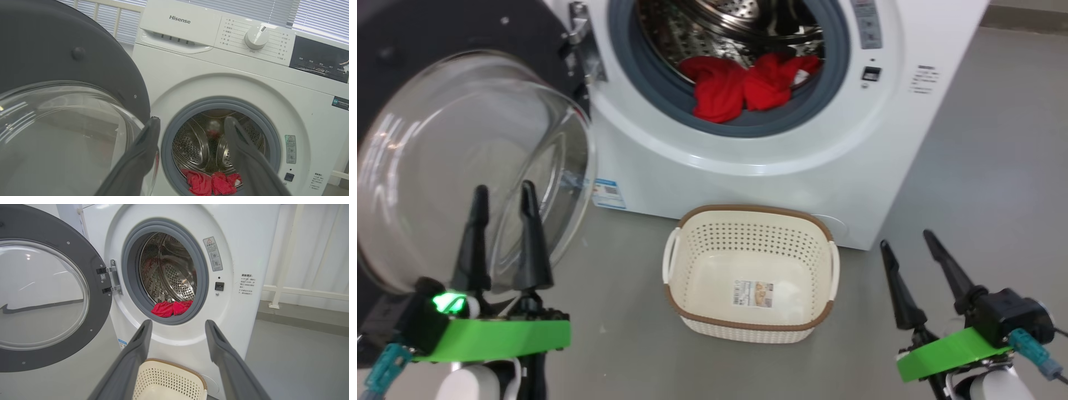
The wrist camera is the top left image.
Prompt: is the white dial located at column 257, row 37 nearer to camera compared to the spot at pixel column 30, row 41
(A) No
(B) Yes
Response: (A) No

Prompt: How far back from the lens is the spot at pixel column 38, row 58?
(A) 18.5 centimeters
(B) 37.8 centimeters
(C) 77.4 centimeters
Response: (A) 18.5 centimeters

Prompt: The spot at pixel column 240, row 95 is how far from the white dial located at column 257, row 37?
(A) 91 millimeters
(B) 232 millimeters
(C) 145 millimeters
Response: (C) 145 millimeters

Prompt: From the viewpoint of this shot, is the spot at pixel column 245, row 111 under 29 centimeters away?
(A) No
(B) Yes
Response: (A) No

